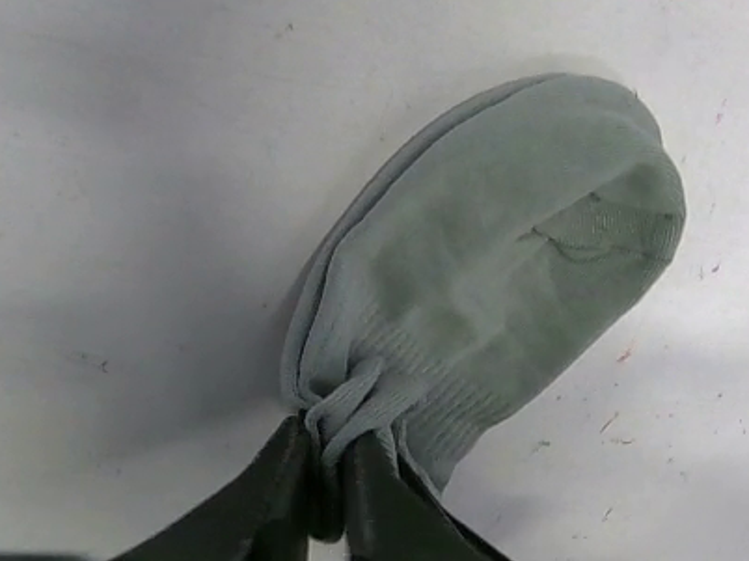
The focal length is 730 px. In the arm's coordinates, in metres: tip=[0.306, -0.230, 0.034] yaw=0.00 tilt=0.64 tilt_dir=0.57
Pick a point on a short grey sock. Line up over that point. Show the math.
Short grey sock: pixel (522, 222)
Going straight down, the gripper lands at: (317, 420)
Offset right in the picture ≈ 0.056 m
Offset up in the picture ≈ 0.031 m
Picture right, in the arm's axes = (cos(yaw), sin(yaw)) = (cos(0.00), sin(0.00)) = (1.000, 0.000)
Picture up, in the arm's axes = (-sin(yaw), cos(yaw)) = (0.000, 1.000)
Move = offset right × picture right + offset up × picture up = 0.056 × (1.000, 0.000) + 0.031 × (0.000, 1.000) = (0.056, 0.031) m
New position = tip + move = (0.306, -0.230) + (0.056, 0.031) = (0.362, -0.199) m
Distance to move = √(0.056² + 0.031²) = 0.064 m
Lined up already (within 0.02 m)? 0.064 ≥ 0.02, so no
